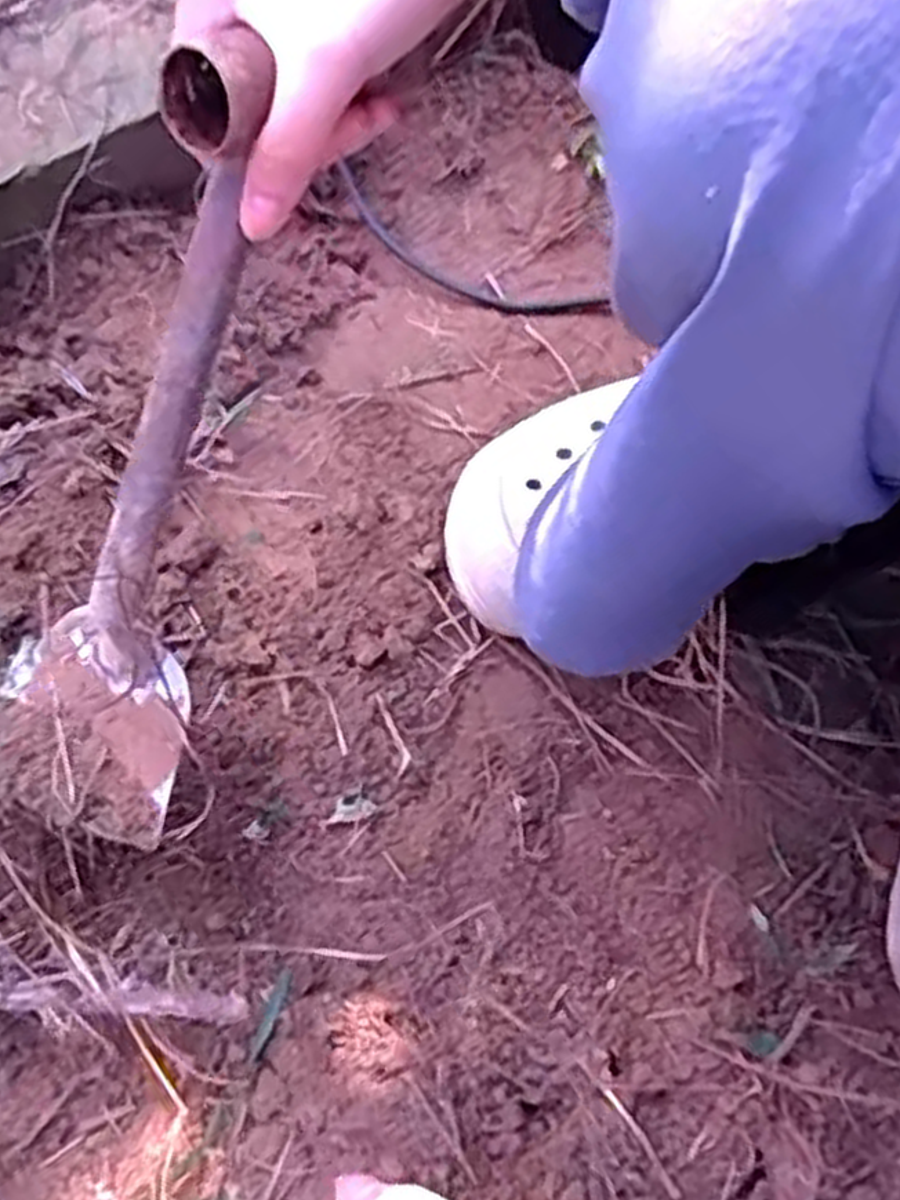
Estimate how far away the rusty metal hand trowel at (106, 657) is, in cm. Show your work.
Endpoints: (184, 45), (81, 825)
Physical size ≈ 27.3 cm
Size in the image = √((184 − 81)² + (825 − 45)²) = 787 px
Focal length ≈ 1100 px
Depth = focal length × physical size ÷ size in the image = 1100 × 27.3 ÷ 787 = 38.2 cm
